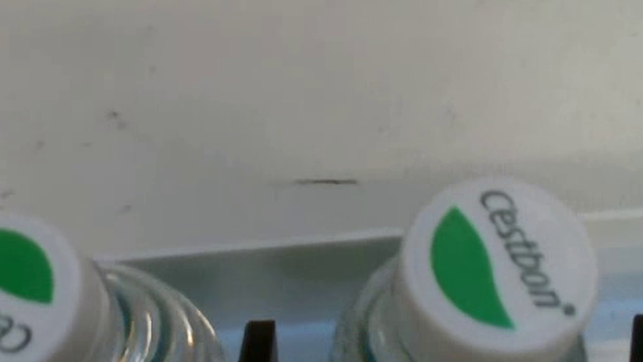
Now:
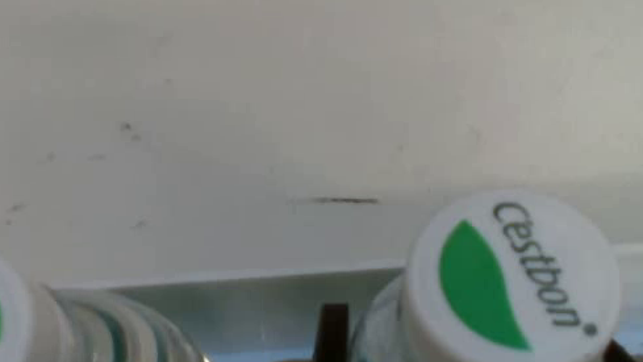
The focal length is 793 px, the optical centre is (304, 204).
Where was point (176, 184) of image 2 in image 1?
[163, 169]
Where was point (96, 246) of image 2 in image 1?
[86, 229]
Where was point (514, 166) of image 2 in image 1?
[490, 146]
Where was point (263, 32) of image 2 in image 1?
[247, 21]
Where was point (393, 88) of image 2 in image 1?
[373, 73]
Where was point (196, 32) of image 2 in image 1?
[181, 22]
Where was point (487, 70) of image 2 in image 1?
[463, 54]
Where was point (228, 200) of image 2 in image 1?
[213, 183]
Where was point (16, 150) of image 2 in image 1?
[8, 138]
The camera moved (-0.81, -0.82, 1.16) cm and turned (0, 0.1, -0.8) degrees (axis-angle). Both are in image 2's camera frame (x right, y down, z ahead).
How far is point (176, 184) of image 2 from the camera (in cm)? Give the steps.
In image 1: (163, 169)
Lens distortion: small
Corrected for the turn = (163, 169) rotated by (0, -0.1, 0.8) degrees = (162, 167)
Shift in y = 167 − 184 = -17 px
Pixels from centre = 167 − 204 = -37 px
Depth = (focal length × move down − pixels from centre × move ahead) / shift = (793 × (-0.82) − (-37) × 1.16) / (-17) = (-650.26 − (-42.92)) / (-17) = -607.34 / (-17) = 35.7 cm
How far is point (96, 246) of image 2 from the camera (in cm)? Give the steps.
In image 1: (86, 229)
Lens distortion: small
Corrected for the turn = (86, 229) rotated by (0, -0.1, 0.8) degrees = (84, 226)
Shift in y = 226 − 246 = -20 px
Pixels from centre = 226 − 204 = 22 px
Depth = (focal length × move down − pixels from centre × move ahead) / shift = (793 × (-0.82) − 22 × 1.16) / (-20) = (-650.26 − 25.52) / (-20) = -675.78 / (-20) = 33.8 cm
